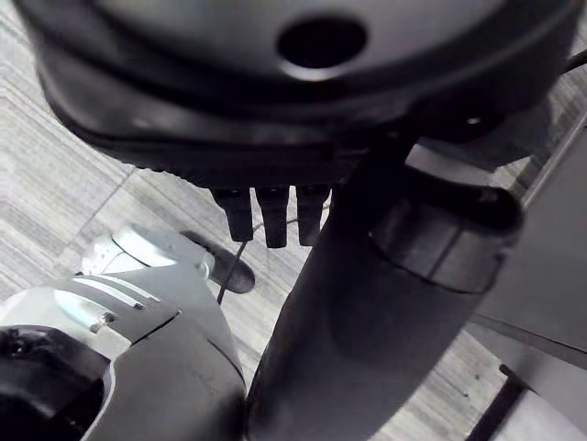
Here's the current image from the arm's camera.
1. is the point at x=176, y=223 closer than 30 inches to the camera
yep
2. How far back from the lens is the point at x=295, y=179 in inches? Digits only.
3.4
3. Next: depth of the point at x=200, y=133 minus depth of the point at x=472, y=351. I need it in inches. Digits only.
-27.1
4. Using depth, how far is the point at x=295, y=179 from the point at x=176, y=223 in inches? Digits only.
22.6
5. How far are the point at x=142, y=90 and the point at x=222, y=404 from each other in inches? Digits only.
5.0
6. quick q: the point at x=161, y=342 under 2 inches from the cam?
nope
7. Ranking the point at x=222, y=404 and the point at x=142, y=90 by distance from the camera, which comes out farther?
point at x=222, y=404
